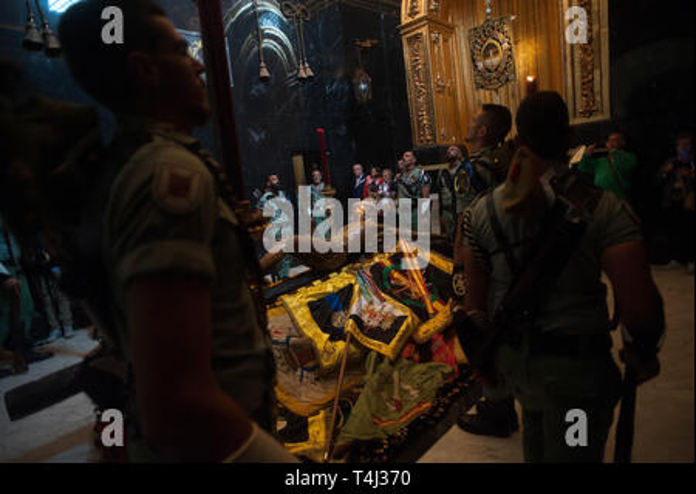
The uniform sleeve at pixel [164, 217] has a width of 194 mm.
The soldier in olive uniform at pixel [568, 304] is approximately 572 mm in width.
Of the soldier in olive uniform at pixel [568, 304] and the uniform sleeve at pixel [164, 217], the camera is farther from the soldier in olive uniform.
